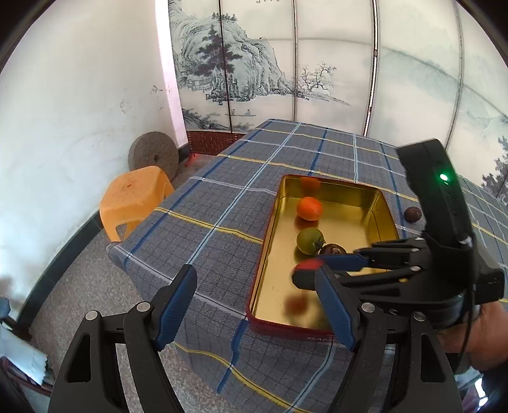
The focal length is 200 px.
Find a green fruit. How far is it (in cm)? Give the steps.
Pixel: (309, 240)
Edges: (300, 250), (319, 230)
Size in the image = √((319 − 300)² + (250 − 230)²) = 28 px
Actual size ≈ 3.6 cm
Depth = focal length × actual size ÷ size in the image = 200 × 3.6 ÷ 28 = 25.7 cm
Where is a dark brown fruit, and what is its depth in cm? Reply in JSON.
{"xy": [330, 248], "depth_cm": 23.2}
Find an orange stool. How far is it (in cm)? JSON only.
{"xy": [133, 195], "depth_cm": 65.7}
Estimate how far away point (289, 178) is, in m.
0.315
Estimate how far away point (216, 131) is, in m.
1.482
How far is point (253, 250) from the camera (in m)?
0.270
